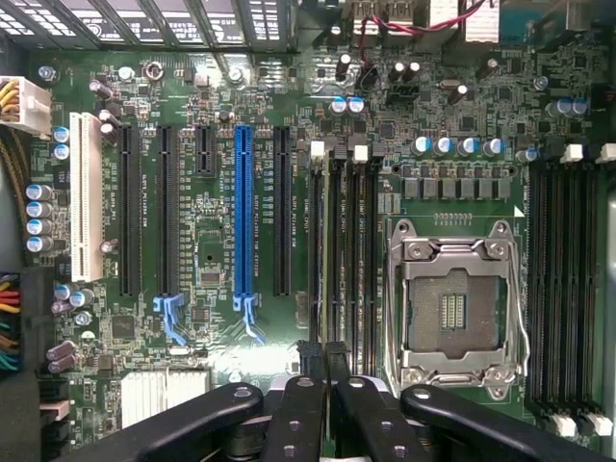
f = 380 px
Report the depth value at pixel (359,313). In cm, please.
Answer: approx. 21.1 centimeters
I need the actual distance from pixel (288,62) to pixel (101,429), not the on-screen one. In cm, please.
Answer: approx. 22.8 centimeters
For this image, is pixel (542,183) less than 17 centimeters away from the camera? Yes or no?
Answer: no
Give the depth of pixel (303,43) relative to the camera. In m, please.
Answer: approx. 0.207 meters
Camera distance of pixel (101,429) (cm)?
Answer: approx. 20.8 centimeters
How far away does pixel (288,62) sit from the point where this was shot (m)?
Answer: approx. 0.208 meters
